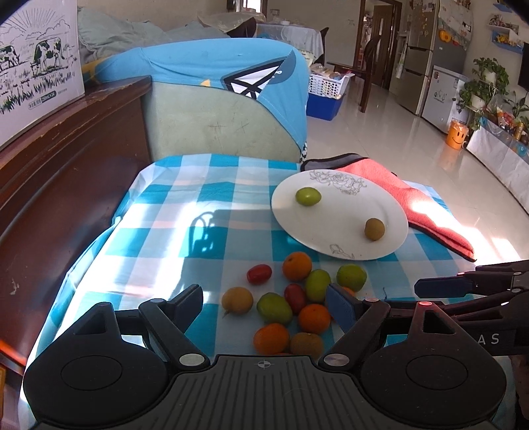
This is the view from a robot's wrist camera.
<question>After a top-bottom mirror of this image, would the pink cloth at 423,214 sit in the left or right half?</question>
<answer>right</answer>
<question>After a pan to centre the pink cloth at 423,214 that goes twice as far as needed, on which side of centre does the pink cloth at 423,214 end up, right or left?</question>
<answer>left</answer>
